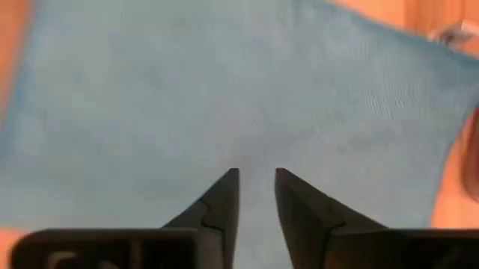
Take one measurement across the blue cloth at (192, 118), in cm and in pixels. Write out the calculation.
Actual size ≈ 31.3 cm
Opposite edges: (15, 86), (442, 164)
Apparent size = √((442 - 15)² + (164 - 86)²) = 434 px
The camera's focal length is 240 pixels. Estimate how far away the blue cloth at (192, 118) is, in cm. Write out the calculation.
Distance = focal length × actual size / apparent size = 240 × 31.3 / 434 = 17.3 cm
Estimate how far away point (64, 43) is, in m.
0.14
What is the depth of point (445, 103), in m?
0.20
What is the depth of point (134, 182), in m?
0.16
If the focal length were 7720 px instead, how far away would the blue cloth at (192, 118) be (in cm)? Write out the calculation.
Distance = focal length × actual size / apparent size = 7720 × 31.3 / 434 = 556.8 cm
